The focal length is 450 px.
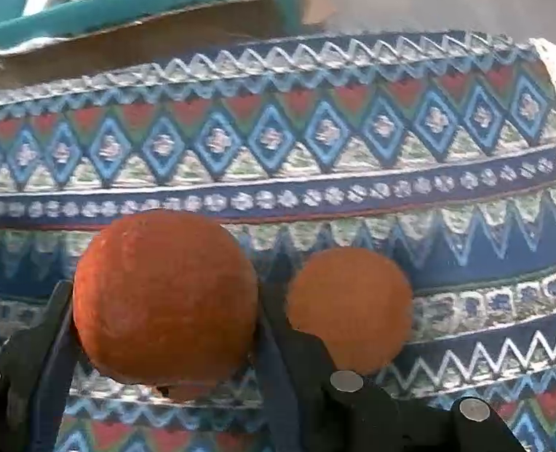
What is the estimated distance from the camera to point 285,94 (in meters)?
0.286

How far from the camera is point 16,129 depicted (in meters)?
0.286

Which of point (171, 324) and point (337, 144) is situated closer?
point (171, 324)

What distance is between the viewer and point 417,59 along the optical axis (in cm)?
28.0

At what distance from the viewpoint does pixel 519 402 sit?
21.1cm

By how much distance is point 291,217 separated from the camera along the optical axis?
27.1cm

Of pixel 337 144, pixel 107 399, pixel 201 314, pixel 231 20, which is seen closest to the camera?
pixel 201 314

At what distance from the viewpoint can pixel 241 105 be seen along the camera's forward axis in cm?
28.6

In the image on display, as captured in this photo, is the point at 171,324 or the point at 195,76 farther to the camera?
the point at 195,76

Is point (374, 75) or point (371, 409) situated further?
point (374, 75)

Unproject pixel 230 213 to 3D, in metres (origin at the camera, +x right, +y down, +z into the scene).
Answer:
(-0.029, -0.008, 0.274)

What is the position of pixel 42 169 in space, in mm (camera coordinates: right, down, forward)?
(-164, -39, 283)

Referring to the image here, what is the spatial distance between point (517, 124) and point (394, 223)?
11.2 cm

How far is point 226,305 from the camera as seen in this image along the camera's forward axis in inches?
3.77

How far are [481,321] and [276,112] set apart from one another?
0.593 ft

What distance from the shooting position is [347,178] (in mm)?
275

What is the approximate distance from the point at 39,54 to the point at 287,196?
0.353 m

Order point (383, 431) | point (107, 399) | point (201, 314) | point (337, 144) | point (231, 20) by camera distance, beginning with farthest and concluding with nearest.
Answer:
point (231, 20), point (337, 144), point (107, 399), point (201, 314), point (383, 431)

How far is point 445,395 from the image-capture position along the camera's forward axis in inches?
8.72

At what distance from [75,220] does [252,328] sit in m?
0.216

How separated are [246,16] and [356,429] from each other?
0.459 meters

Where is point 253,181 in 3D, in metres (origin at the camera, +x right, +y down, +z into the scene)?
(-0.015, -0.027, 0.279)

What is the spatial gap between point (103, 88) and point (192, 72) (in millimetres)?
63
